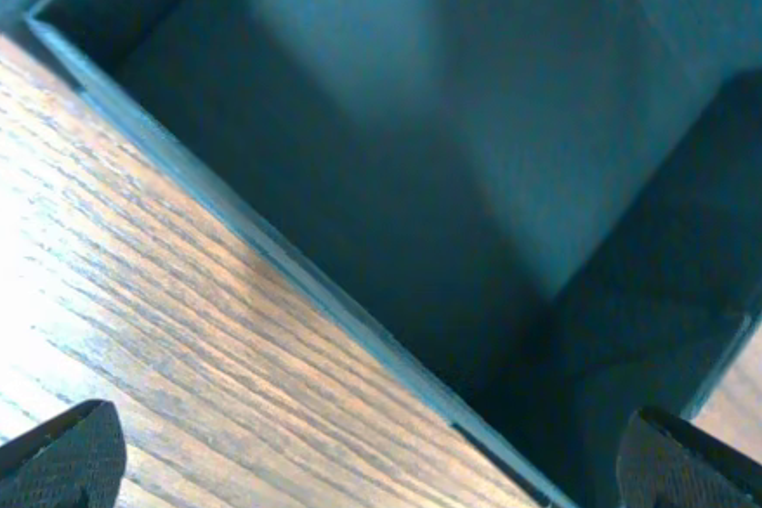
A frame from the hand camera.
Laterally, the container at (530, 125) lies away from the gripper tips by six centimetres to the right.
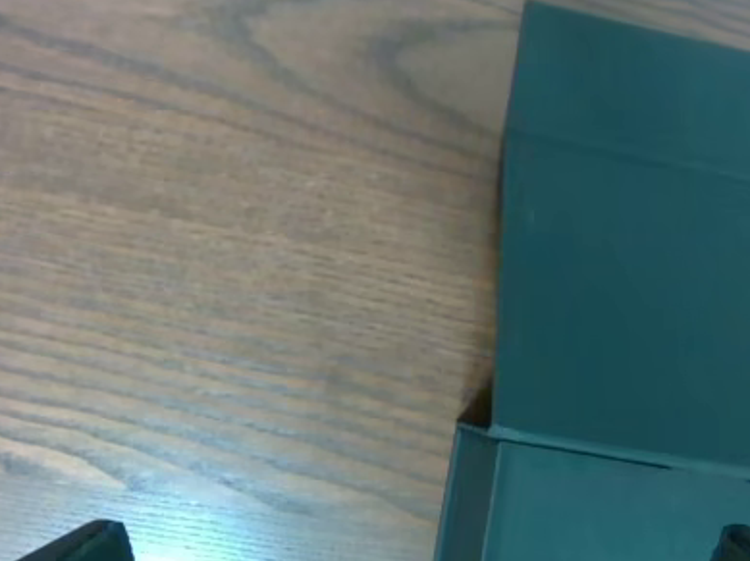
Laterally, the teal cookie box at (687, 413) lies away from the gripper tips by twelve centimetres to the right.
